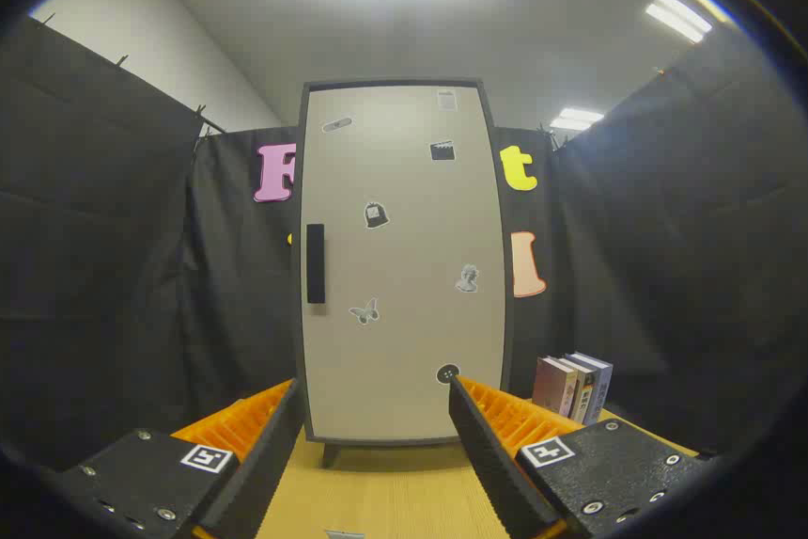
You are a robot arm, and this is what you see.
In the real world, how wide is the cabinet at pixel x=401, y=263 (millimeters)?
The cabinet at pixel x=401, y=263: about 338 millimeters.

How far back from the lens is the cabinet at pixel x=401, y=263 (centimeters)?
48.5 centimeters, roughly.

